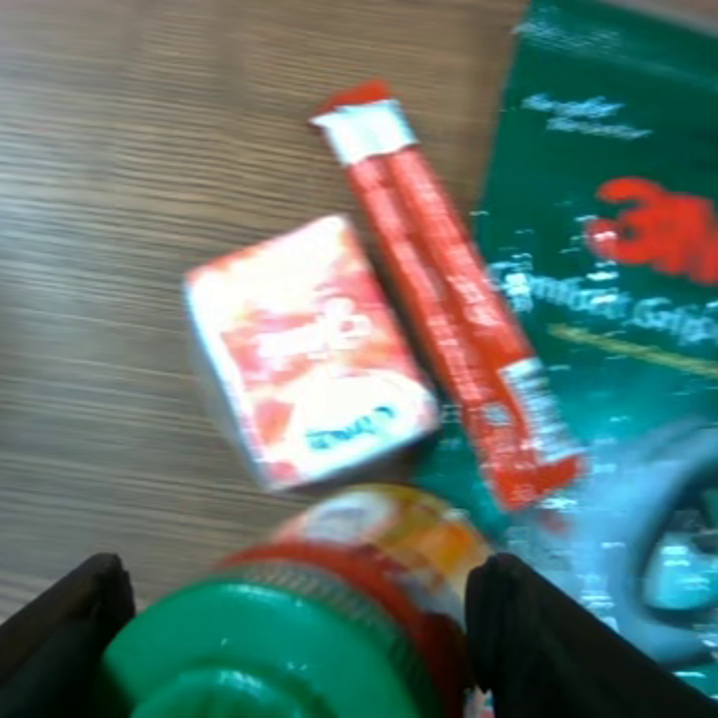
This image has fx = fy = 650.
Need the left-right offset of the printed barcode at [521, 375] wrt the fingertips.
Right by 2.6 inches.
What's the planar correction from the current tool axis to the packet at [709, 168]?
Right by 5.4 inches; up by 1.4 inches.
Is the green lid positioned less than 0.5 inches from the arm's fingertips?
No.
